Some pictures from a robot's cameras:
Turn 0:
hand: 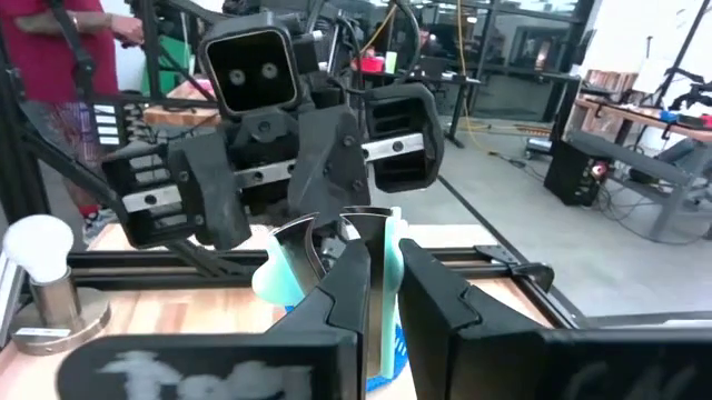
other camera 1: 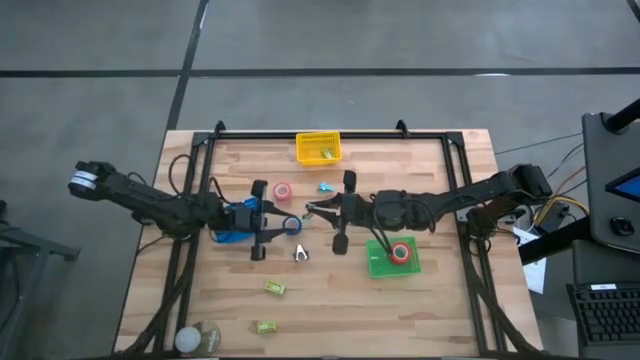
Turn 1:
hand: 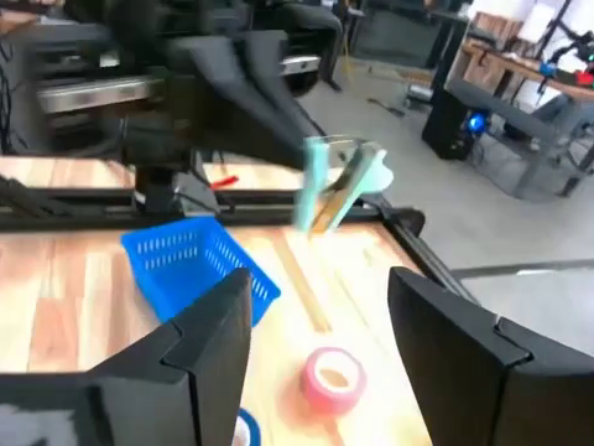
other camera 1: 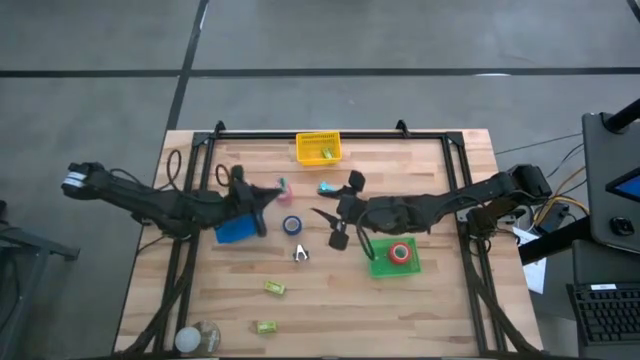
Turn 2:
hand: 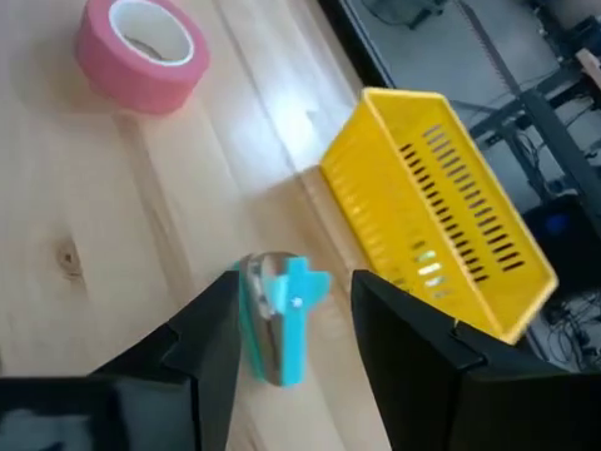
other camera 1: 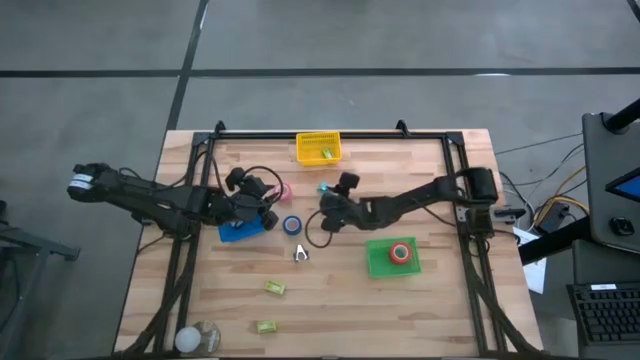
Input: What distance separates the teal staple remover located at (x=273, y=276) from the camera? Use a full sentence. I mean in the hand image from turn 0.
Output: Measured from the camera, the teal staple remover located at (x=273, y=276) is 0.126 m away.
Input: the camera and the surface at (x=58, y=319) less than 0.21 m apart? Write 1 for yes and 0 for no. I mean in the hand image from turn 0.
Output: 0
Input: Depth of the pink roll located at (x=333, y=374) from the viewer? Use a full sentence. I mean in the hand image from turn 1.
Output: Seen from the camera, the pink roll located at (x=333, y=374) lies at a depth of 0.401 m.
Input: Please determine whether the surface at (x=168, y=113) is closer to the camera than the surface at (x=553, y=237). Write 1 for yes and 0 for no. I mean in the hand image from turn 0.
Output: 1
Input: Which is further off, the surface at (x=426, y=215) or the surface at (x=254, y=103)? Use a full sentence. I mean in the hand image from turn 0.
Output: Seen from the camera, of the surface at (x=426, y=215) and the surface at (x=254, y=103) the further one is the surface at (x=426, y=215).
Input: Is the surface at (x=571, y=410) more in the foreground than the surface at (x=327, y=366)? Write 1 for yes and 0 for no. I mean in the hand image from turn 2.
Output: 1
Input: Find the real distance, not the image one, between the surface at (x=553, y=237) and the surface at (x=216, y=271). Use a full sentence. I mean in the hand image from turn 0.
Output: The segment joining the surface at (x=553, y=237) and the surface at (x=216, y=271) has a length of 2.647 m.
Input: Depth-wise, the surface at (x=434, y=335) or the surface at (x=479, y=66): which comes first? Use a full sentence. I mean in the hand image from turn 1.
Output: Of the surface at (x=434, y=335) and the surface at (x=479, y=66), the lower depth value goes to the surface at (x=434, y=335).
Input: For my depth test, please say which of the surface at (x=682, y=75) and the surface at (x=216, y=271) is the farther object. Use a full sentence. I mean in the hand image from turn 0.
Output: Of the pair the surface at (x=682, y=75) and the surface at (x=216, y=271), the one farther out is the surface at (x=682, y=75).
